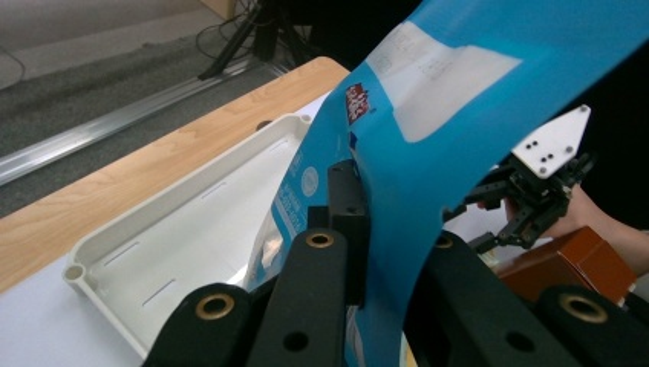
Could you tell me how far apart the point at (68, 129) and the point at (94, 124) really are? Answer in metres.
Approximately 0.08 m.

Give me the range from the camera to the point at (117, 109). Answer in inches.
It's about 49 in away.

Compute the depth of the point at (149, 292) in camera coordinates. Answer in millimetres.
Looks like 311 mm.

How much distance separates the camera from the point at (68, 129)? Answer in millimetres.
Estimated at 1144 mm.

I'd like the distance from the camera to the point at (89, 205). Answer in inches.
Maybe 14 in.

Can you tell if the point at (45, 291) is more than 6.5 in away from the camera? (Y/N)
Y

